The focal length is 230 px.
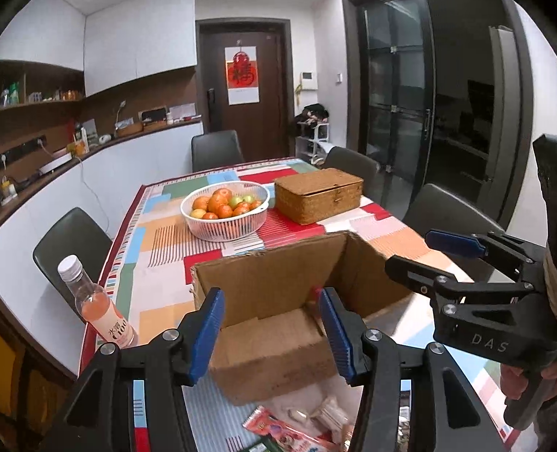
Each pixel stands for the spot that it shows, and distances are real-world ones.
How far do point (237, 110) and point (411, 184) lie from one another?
1.838 meters

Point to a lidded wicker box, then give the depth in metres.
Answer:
(318, 193), 0.598 metres

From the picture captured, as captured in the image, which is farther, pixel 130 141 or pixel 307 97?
pixel 307 97

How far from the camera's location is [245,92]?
6.835 feet

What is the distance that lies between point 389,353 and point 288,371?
0.552ft

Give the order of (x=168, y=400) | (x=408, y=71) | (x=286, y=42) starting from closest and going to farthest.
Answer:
(x=168, y=400), (x=408, y=71), (x=286, y=42)

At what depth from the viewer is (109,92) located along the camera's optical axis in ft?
4.538

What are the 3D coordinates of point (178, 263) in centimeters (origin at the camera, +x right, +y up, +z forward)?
(-24.2, -8.9, 50.0)

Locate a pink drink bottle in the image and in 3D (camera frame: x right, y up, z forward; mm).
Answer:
[95,308], at (-270, -120, 234)

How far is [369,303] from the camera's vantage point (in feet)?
1.018

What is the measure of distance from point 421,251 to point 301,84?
2222 mm

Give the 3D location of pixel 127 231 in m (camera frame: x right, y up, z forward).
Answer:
(-0.501, -0.015, 0.628)

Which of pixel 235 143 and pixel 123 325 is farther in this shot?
pixel 235 143

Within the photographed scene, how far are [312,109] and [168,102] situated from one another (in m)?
1.442

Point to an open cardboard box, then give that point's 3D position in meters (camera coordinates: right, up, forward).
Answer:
[275,338], at (-0.005, -0.178, 0.326)

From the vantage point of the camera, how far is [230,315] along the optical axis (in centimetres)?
33.0

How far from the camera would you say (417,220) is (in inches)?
26.01

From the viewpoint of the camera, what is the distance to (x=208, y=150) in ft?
5.201

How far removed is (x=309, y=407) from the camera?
0.759 feet

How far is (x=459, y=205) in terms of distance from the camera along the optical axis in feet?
1.763
